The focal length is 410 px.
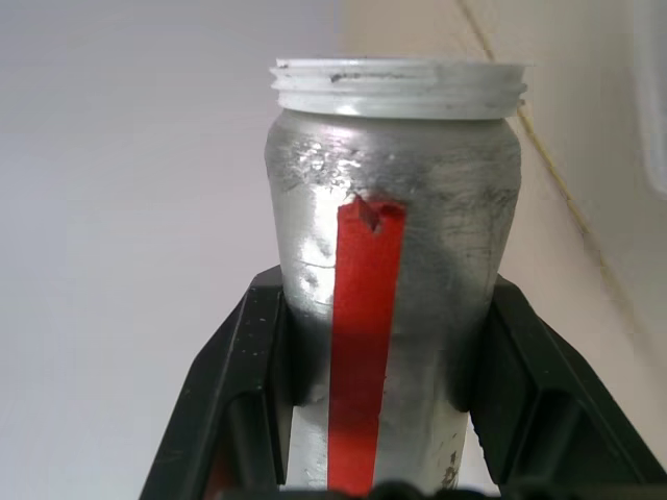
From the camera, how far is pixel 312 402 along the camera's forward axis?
8.0 centimetres

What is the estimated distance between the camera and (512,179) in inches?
2.49

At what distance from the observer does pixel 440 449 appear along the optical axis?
81mm

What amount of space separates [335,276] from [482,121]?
0.105ft

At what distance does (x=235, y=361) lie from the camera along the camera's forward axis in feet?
0.21

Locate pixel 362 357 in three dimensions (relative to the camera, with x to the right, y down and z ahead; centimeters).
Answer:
(0.5, 1.7, 6.7)

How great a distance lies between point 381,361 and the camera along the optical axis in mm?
67

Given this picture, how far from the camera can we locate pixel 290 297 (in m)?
0.07

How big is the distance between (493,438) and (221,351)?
0.164 ft

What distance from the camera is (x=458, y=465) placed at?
9.1 centimetres

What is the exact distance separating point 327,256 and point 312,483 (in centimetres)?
5.5

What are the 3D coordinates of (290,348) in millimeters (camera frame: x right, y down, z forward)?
(-8, 19, 79)

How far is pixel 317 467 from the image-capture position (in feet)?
0.28

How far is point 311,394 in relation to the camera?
7.9cm

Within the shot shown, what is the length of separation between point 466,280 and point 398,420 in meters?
0.03

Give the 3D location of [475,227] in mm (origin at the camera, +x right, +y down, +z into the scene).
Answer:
(21, -4, 61)
